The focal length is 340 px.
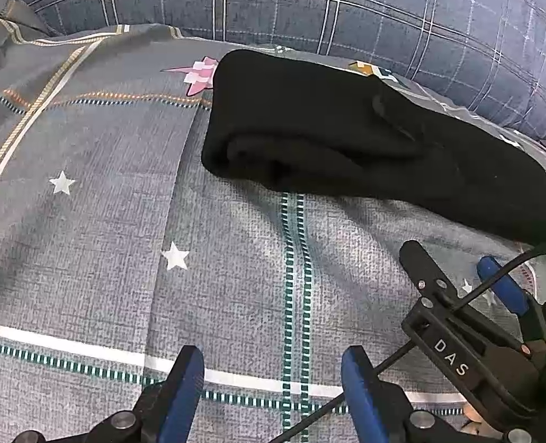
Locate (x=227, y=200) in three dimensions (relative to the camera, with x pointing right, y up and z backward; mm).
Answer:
(-29, 13, -216)

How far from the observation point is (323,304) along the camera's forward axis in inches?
7.60

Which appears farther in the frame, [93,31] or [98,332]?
[93,31]

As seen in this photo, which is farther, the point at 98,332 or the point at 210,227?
the point at 210,227

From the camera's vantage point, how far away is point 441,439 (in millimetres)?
62

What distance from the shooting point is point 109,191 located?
0.657 ft

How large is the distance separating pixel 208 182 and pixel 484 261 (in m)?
0.222

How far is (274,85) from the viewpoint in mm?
228

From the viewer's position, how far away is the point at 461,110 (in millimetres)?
454

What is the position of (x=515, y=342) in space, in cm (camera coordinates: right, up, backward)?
(12.9, -6.0, -13.9)

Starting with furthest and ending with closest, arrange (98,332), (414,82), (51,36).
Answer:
(414,82) > (51,36) > (98,332)

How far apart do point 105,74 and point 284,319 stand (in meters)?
0.291

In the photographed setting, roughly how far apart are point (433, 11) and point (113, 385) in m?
0.612

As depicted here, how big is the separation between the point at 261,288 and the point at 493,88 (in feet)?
2.003

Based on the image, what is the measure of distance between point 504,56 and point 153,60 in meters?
0.586

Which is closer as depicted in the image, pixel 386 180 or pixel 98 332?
pixel 98 332

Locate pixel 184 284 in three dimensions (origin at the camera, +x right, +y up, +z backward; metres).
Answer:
(-0.048, -0.034, -0.180)

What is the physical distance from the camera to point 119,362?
15.0 cm

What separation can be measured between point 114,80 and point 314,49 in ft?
1.012

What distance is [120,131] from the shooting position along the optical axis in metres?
0.234

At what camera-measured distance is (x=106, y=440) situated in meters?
0.060

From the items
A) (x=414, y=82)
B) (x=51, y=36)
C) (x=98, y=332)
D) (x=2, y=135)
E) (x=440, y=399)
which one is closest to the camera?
(x=98, y=332)

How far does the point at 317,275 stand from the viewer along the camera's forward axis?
7.93 inches
